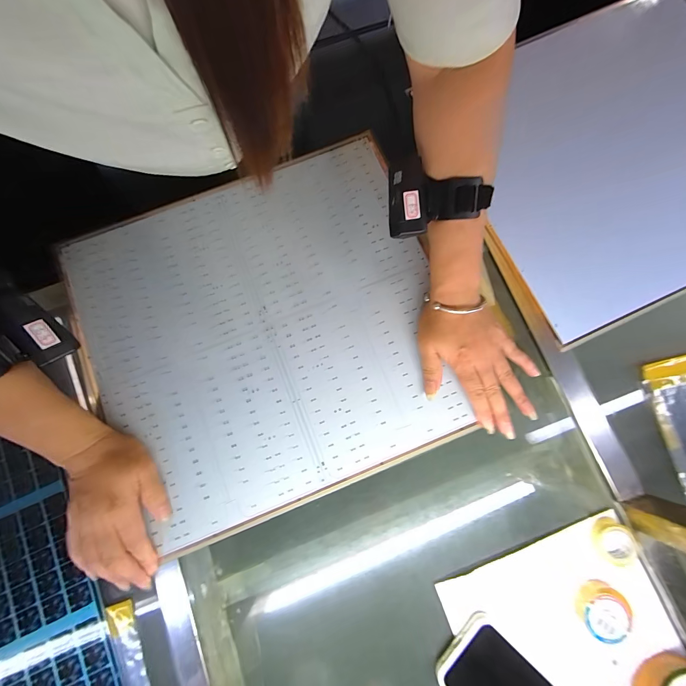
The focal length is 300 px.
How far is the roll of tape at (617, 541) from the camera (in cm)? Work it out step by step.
Edges: (614, 519), (614, 564)
Physical size ≈ 4.7 cm
Apparent size = 564 − 519 = 45 px
Depth = focal length × physical size / apparent size = 300 × 4.7 / 45 = 31.3 cm
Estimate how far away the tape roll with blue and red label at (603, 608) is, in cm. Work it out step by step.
Edges: (604, 581), (604, 643)
Physical size ≈ 6.3 cm
Apparent size = 643 − 581 = 62 px
Depth = focal length × physical size / apparent size = 300 × 6.3 / 62 = 30.5 cm
